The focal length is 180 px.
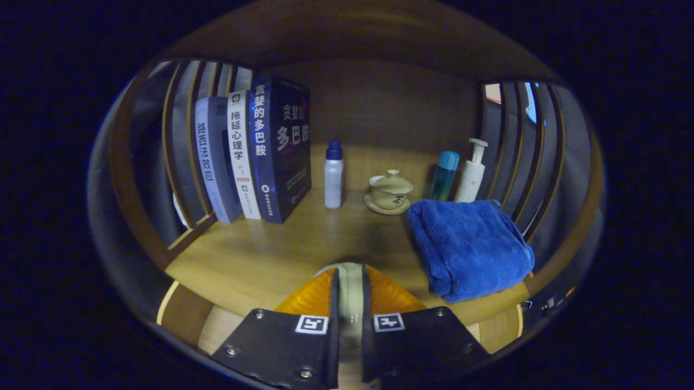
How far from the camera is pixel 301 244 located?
239 millimetres

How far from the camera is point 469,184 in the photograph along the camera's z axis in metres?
0.294

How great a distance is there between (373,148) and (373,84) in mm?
164

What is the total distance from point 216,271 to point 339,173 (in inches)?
10.20

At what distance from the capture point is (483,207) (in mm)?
239

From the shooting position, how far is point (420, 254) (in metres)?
0.219

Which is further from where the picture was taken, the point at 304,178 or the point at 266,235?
the point at 304,178

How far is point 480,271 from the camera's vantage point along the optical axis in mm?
134

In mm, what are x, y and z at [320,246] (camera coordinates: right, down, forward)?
(-44, 71, 237)

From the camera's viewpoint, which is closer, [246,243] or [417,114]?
[246,243]

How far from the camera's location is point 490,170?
0.277 meters

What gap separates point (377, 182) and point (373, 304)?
25.9 cm

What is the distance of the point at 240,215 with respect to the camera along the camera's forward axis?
0.285m

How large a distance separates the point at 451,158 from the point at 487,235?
16.5 centimetres

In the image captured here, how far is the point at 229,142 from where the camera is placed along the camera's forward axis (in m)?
0.208

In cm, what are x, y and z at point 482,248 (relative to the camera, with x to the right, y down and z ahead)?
(15.4, 6.3, 16.2)

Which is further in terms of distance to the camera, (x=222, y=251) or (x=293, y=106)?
(x=293, y=106)

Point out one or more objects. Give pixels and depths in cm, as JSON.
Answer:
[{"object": "countertop", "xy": [271, 254], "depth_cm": 21.2}]
